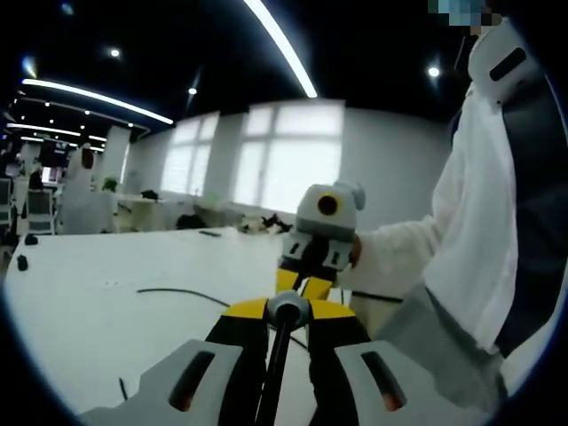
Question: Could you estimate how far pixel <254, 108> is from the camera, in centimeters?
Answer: Maybe 278.8 centimeters.

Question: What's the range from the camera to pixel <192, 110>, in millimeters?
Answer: About 3305 millimeters.

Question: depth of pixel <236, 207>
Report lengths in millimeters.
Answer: Approximately 2877 millimeters.

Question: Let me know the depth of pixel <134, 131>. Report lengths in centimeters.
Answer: Somewhere near 380.5 centimeters.

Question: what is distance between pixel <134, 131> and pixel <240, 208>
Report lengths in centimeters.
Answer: ~458.3 centimeters

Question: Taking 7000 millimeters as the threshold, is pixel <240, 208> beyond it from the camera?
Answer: No

